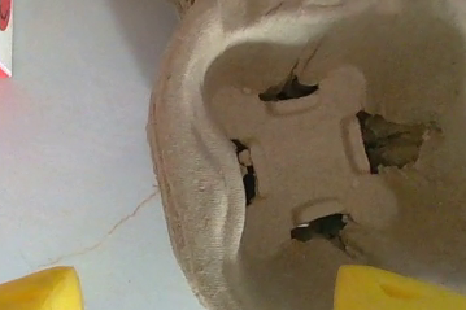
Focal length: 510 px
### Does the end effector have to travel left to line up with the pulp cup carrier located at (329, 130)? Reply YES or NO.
NO

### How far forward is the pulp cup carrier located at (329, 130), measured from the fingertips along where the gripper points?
Approx. 9.2 centimeters.

